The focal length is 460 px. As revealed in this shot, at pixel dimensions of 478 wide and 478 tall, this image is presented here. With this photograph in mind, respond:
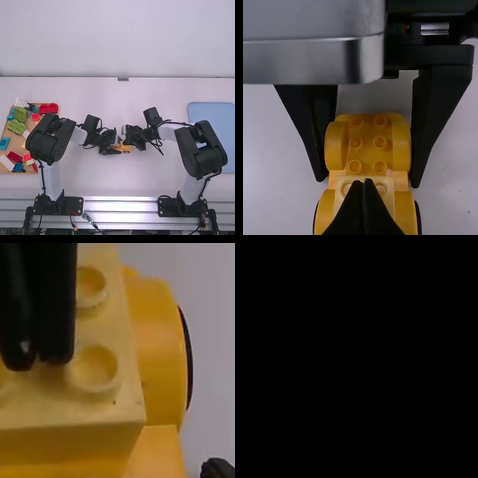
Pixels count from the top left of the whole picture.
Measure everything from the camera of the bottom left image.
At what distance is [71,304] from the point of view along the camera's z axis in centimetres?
6.4

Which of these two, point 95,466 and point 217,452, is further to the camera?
point 217,452

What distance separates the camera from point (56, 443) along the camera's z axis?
78mm

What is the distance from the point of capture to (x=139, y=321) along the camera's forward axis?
0.298ft

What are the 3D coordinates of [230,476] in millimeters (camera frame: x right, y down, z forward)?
(19, 20, 85)

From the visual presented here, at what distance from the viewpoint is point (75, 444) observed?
0.079m

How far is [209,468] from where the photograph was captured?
0.092 metres

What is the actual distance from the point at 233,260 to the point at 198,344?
0.033m

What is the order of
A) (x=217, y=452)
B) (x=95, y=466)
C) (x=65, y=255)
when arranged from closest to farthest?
1. (x=65, y=255)
2. (x=95, y=466)
3. (x=217, y=452)

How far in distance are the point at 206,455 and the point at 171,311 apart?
1.49 inches

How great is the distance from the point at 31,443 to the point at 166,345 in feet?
0.107

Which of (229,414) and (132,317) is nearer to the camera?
(132,317)

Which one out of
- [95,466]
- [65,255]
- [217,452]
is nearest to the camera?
[65,255]

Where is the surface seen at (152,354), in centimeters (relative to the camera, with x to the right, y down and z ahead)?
(0.6, -0.1, 9.0)

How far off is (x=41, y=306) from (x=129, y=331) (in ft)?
0.072

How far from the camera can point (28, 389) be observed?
2.86 inches

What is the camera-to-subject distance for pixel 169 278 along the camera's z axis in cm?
13.5

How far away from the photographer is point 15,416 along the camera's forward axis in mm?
72

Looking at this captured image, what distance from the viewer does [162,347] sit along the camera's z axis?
0.298 feet

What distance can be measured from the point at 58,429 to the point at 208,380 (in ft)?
0.189

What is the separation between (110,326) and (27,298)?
0.88 inches

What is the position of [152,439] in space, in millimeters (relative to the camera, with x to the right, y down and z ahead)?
(6, 15, 91)
